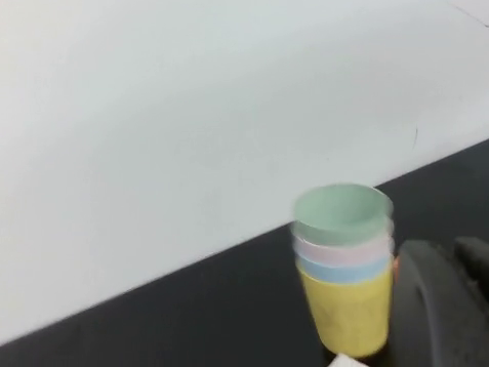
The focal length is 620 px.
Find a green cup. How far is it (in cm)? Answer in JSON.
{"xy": [340, 215], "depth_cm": 53.3}
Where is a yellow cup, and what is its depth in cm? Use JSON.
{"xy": [352, 311], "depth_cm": 50.8}
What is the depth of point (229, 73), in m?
0.657
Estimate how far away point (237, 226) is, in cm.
73.0
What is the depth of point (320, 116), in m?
0.717
